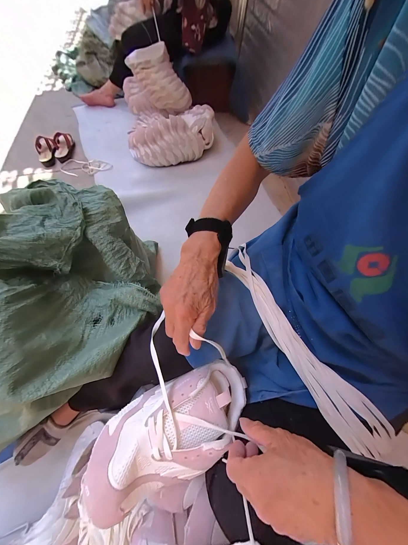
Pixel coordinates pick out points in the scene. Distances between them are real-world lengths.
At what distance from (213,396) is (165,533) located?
0.28 meters

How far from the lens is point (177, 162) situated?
1.06 metres

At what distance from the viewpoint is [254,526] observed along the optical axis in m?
0.23

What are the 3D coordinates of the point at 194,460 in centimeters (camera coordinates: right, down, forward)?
(-1.3, 24.3, 25.8)

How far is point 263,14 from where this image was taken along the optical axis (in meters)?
1.08

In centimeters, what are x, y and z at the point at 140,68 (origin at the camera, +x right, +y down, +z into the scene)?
(-33.7, -107.9, 105.6)

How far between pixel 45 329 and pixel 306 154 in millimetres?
507

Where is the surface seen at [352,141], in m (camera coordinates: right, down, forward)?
(0.149, -0.131, 0.203)

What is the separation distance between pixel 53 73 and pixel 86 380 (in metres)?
2.70

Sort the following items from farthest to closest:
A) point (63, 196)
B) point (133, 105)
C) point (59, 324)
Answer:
point (133, 105) → point (63, 196) → point (59, 324)

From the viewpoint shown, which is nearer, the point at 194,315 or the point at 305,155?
the point at 194,315

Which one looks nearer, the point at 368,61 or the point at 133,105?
the point at 368,61

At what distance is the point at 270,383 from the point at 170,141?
1091 mm

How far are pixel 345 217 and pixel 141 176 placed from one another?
3.497ft

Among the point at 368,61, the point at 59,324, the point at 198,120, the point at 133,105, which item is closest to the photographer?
the point at 368,61

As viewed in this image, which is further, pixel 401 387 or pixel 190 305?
pixel 401 387

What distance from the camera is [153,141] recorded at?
953mm

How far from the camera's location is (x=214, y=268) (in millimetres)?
265

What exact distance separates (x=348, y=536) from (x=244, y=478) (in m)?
0.08

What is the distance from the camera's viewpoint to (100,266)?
0.53 metres

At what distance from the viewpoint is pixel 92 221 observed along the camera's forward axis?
1.563ft

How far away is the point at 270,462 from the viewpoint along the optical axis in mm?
190

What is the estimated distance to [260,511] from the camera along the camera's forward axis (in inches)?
7.06
